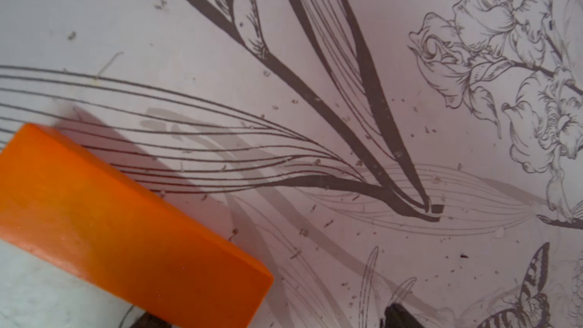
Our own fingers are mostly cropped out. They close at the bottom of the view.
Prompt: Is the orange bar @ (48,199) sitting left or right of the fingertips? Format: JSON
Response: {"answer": "left"}

